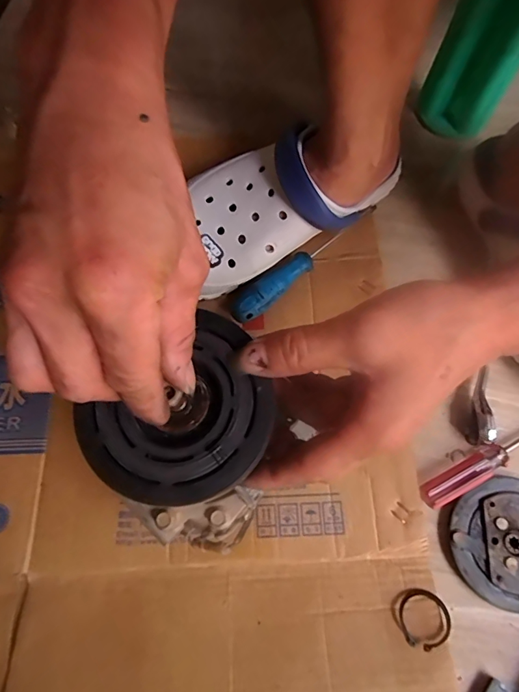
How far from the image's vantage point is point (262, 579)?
1.190 ft

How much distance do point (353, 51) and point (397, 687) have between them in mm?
436

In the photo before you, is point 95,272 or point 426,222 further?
point 426,222

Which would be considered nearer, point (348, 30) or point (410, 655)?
point (348, 30)

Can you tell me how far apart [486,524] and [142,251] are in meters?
0.362

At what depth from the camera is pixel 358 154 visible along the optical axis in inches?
14.19

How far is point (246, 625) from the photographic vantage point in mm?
345

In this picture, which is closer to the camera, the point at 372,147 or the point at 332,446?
the point at 332,446

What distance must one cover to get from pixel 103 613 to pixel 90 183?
340 millimetres

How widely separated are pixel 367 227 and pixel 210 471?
0.359 metres

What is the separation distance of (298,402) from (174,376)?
10.2 cm

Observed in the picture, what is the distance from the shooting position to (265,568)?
365mm

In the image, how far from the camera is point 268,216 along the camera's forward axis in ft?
1.298

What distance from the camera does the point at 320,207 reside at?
0.399 meters

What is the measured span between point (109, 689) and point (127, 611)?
0.162 ft

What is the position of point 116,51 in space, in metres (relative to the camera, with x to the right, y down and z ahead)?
(-0.052, -0.107, 0.161)

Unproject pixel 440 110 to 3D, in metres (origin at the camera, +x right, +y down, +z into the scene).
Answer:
(0.212, -0.276, 0.521)

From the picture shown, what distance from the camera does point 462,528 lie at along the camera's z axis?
36.7 centimetres

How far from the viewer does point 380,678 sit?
0.322 meters

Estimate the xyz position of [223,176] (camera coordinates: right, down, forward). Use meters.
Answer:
(-0.034, -0.161, 0.422)

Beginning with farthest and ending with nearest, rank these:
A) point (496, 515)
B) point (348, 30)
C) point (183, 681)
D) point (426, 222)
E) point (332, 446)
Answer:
point (426, 222) → point (496, 515) → point (183, 681) → point (348, 30) → point (332, 446)

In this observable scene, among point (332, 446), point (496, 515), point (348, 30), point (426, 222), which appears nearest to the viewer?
point (332, 446)

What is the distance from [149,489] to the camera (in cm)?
21.7
